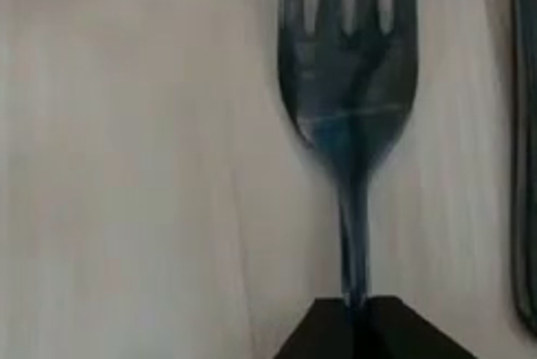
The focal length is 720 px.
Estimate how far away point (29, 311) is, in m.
0.107
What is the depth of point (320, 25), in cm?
11.4
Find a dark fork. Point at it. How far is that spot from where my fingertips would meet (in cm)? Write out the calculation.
Where the fingertips would meet: pixel (352, 328), depth ~ 11.0 cm
Dark fork: pixel (346, 64), depth ~ 11.2 cm
Forward = object depth - fingertip depth = 11.2 - 11.0 = 0.2 cm
Right of the fingertips ~ -0.1 cm
Down from the fingertips ~ -4.1 cm
Distance = sqrt(forward**2 + right**2 + down**2) = sqrt(0.2**2 + (-0.1)**2 + (-4.1)**2) = 4.1 cm
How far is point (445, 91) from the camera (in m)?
0.114
